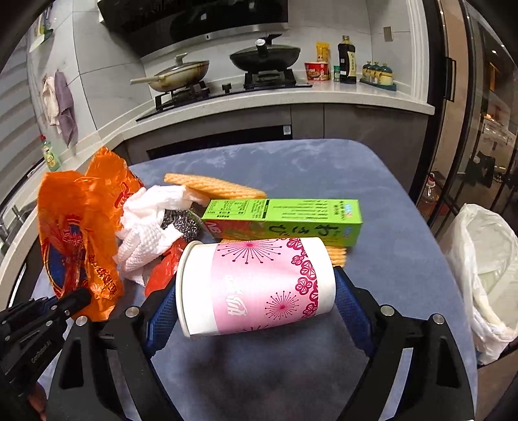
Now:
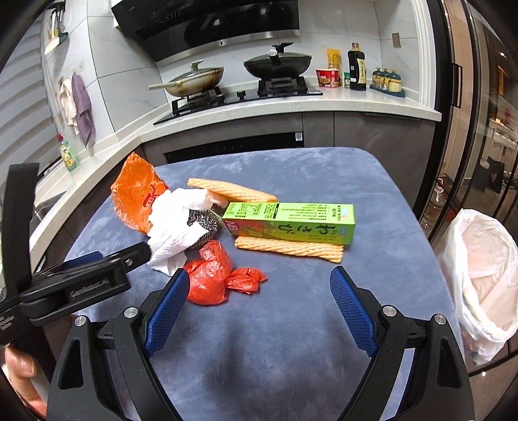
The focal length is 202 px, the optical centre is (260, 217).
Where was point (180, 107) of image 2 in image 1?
[164, 102]
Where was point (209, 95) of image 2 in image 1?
[194, 89]
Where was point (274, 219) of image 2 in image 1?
[264, 219]
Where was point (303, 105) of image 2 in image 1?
[292, 97]
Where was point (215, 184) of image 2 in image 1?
[195, 179]
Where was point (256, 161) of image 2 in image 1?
[242, 154]
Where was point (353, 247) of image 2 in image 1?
[356, 249]
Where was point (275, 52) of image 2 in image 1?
[263, 42]
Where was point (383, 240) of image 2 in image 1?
[389, 240]
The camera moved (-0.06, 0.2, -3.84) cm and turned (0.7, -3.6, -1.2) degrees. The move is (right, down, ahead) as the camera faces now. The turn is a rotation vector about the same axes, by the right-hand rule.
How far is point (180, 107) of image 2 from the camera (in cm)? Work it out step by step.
Same point in image 1: (164, 102)
Lens distortion: too large to triangulate
Estimated depth ≈ 88.7 cm
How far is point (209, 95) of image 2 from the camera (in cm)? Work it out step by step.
Same point in image 1: (194, 89)
Lens distortion: too large to triangulate
Estimated depth ≈ 81.3 cm
